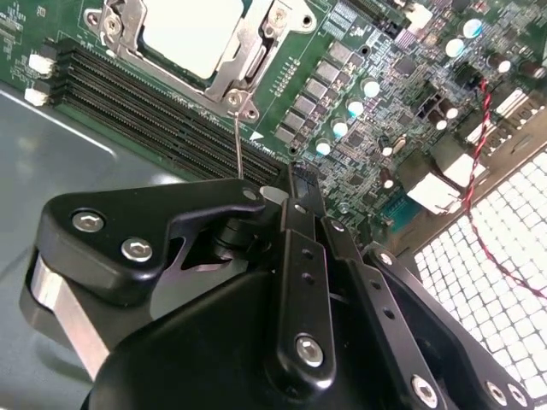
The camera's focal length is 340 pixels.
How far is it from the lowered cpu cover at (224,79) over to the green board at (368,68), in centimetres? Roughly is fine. 7 centimetres
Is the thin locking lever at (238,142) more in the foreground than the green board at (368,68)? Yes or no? no
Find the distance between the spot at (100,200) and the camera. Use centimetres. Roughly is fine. 8 centimetres
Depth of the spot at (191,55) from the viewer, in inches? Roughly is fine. 7 inches
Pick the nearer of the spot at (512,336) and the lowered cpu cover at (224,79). the spot at (512,336)
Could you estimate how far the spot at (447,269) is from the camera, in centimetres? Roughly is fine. 17 centimetres
